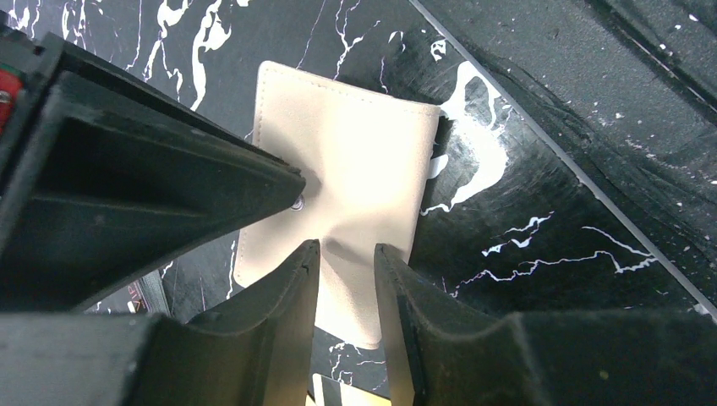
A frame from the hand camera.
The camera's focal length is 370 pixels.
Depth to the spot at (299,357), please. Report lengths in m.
0.099

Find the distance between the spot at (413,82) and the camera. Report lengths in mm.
137

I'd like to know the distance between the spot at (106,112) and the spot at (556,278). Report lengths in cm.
13.7

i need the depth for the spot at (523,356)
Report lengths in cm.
3.1

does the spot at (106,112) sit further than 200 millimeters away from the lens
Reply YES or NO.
NO.

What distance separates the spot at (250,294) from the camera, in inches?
3.5

